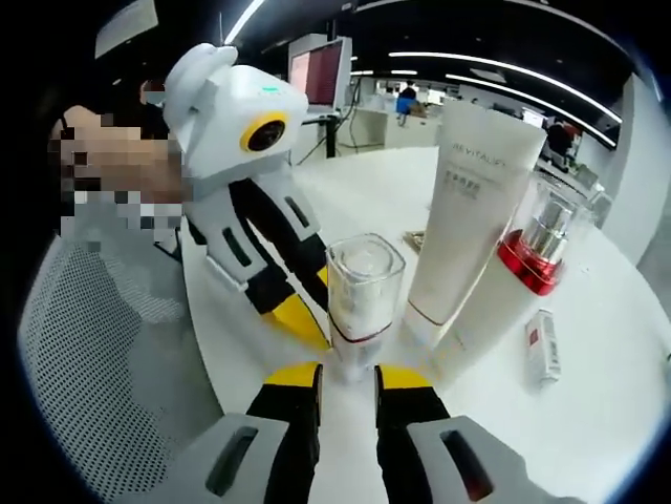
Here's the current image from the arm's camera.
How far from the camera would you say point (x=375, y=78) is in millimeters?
~3755 millimeters.
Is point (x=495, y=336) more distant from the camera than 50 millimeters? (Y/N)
Y.
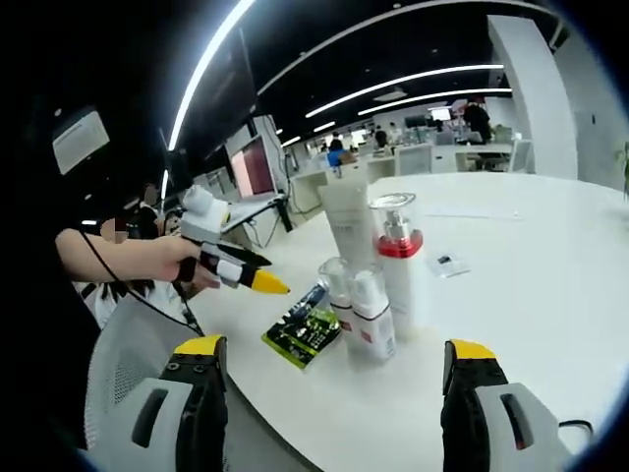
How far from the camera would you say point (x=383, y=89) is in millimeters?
~4005 millimeters.
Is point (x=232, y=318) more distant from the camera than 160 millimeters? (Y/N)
Y.
